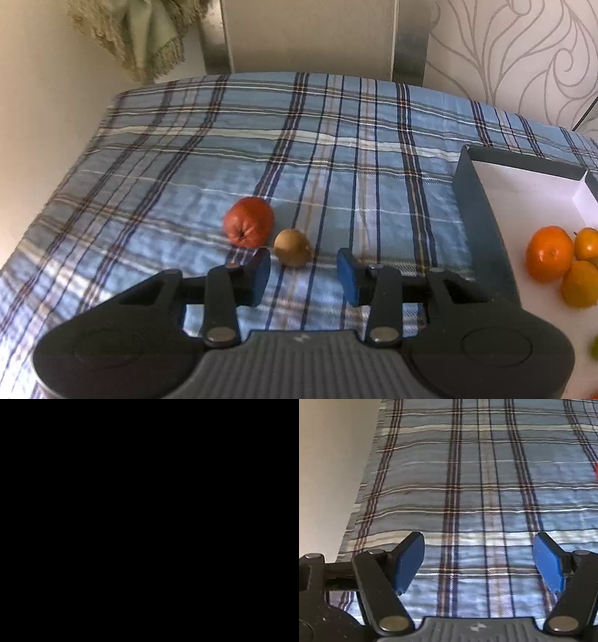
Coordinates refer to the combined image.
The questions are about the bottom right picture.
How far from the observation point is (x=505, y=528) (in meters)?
0.29

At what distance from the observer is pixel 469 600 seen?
0.23 m

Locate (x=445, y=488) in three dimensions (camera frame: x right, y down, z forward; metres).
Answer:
(-0.003, -0.038, 0.338)

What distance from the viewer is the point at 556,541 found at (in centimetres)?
27.0

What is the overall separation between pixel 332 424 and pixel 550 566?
41.5 cm

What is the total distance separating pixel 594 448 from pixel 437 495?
23.6 cm

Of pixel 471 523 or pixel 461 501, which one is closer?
pixel 471 523

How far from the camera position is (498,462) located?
1.188ft

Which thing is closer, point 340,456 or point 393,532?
point 393,532

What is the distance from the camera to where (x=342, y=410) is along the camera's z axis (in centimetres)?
42.8

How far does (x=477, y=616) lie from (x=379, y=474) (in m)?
0.24

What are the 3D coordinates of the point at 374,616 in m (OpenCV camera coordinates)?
(-0.019, 0.025, 0.069)

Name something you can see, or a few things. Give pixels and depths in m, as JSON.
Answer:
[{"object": "plaid cloth", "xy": [480, 468], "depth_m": 0.357}]

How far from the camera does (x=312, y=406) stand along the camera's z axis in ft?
1.18

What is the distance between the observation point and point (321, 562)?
0.298ft

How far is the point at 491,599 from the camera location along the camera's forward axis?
23.1 cm

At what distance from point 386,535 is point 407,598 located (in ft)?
0.28

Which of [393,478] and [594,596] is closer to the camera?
[594,596]
